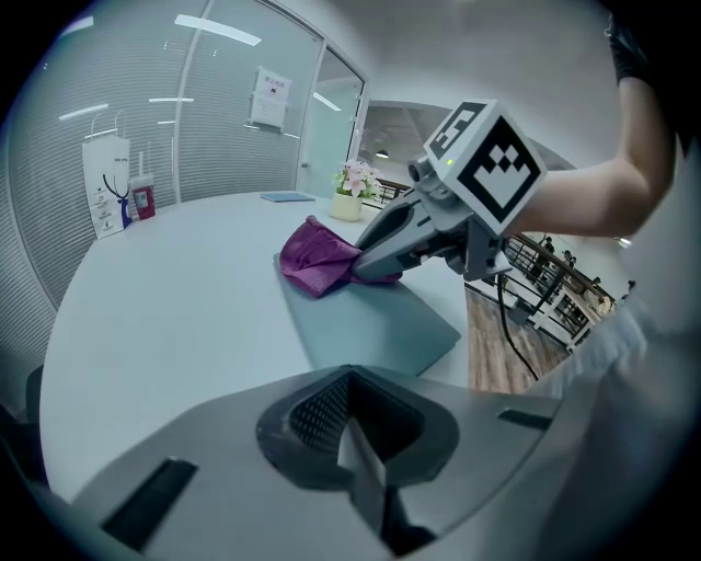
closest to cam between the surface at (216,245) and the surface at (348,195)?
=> The surface at (216,245).
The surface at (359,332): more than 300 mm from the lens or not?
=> No.
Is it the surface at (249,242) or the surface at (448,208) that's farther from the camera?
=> The surface at (249,242).
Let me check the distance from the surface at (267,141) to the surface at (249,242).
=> ~1481 mm.
